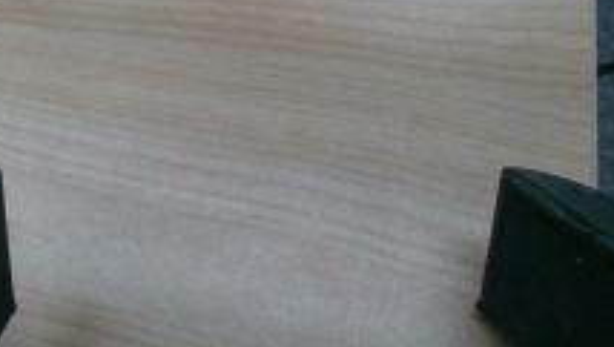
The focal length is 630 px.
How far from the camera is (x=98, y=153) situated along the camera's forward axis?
0.122 metres

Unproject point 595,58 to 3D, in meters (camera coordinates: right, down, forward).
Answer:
(0.055, -0.023, 0.134)

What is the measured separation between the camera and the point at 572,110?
128mm

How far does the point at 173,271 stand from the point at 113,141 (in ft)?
0.103

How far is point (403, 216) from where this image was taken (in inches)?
4.60

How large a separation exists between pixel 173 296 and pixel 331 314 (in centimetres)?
2.7

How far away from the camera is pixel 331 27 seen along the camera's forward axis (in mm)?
138

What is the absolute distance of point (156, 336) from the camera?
0.105 metres

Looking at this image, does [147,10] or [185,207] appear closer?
[185,207]

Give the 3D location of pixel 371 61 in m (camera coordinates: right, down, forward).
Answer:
(0.013, -0.023, 0.133)

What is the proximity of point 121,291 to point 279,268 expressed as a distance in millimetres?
29

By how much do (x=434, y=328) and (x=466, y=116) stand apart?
0.042 meters

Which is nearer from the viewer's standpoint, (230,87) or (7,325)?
(7,325)

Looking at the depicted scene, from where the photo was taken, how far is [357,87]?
13.0 cm

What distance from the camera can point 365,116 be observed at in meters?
0.127

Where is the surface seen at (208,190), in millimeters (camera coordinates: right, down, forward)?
(-19, 3, 119)

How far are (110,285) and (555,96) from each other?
92 mm

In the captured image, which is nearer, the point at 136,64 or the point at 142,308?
the point at 142,308

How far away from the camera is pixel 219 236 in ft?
0.374

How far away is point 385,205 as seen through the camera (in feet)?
0.386
